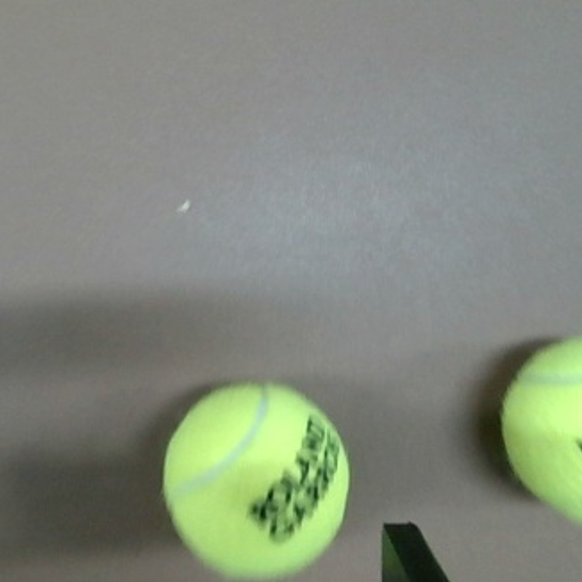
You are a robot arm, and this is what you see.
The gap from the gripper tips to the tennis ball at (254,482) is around 6.7 centimetres.
